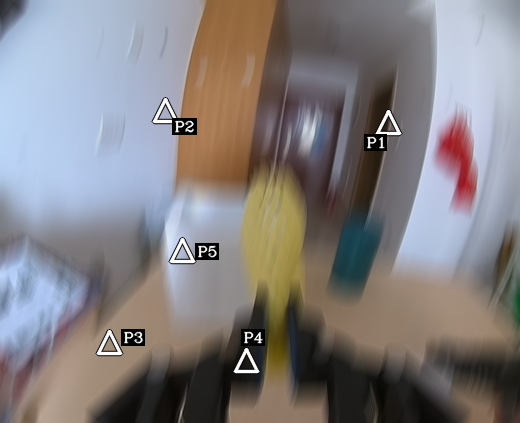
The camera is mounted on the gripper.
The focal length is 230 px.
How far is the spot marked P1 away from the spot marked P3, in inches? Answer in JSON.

{"result_in": 102.9}

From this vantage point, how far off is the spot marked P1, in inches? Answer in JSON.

{"result_in": 79.1}

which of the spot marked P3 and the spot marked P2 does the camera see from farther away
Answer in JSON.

{"result": "spot marked P2"}

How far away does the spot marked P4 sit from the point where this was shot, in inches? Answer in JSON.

{"result_in": 2.7}

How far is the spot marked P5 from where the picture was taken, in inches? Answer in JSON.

{"result_in": 9.7}

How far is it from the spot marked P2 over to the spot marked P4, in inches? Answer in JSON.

{"result_in": 64.3}

